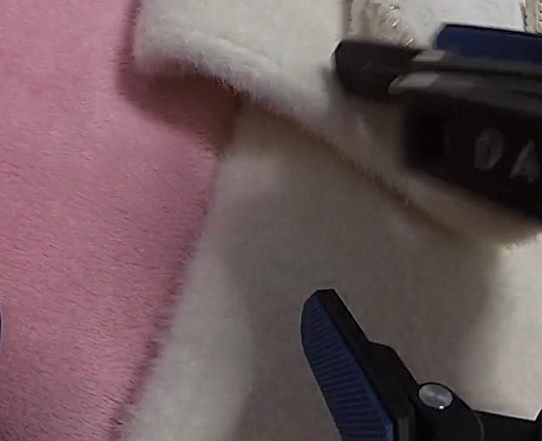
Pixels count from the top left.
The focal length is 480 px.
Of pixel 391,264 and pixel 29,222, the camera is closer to pixel 29,222.
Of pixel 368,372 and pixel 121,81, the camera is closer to pixel 368,372.
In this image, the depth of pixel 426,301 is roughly 17.0 cm.
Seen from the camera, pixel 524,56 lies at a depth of 15.0 cm.
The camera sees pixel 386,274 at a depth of 16.6 cm.
